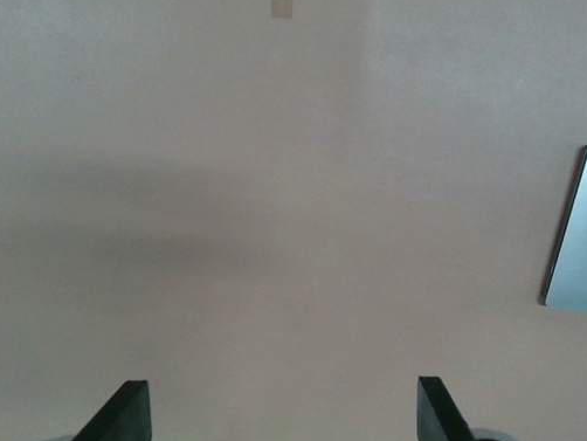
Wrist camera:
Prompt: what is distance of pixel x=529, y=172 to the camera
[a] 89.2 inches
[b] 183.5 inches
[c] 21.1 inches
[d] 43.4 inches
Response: [c] 21.1 inches

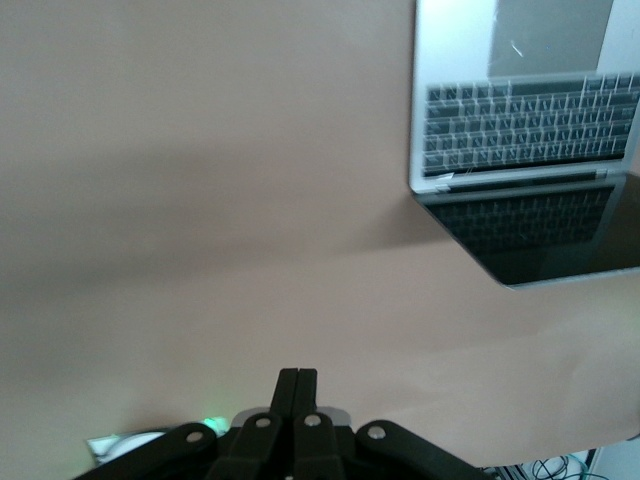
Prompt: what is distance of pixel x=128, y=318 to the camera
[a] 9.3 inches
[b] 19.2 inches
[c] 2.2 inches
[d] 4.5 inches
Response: [b] 19.2 inches

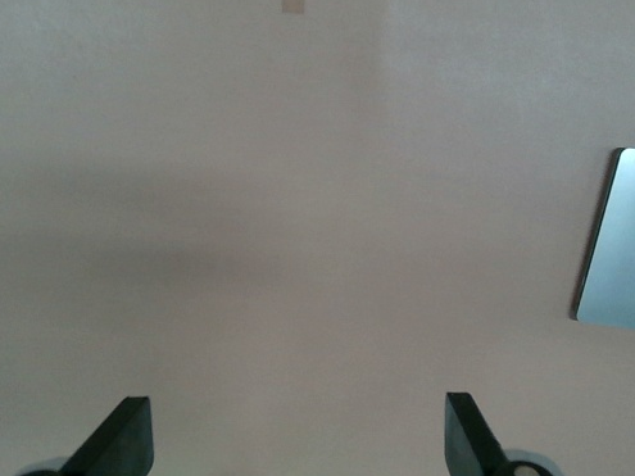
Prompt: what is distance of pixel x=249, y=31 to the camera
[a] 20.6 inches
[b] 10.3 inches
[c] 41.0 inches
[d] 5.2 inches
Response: [a] 20.6 inches

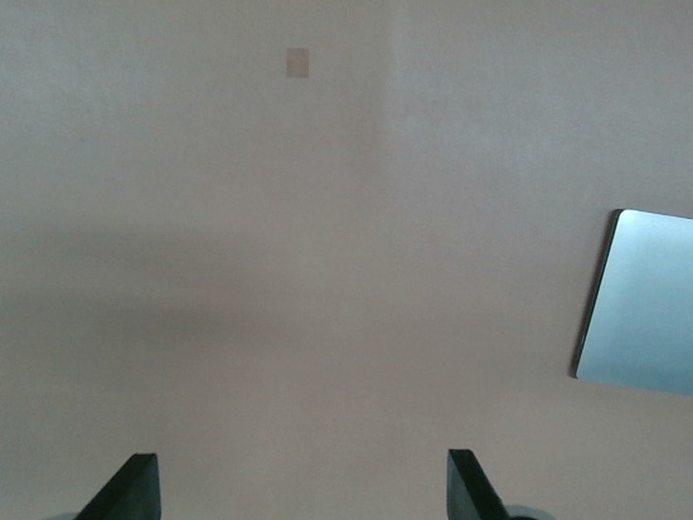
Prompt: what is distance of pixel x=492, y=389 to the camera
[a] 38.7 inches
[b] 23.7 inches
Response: [b] 23.7 inches

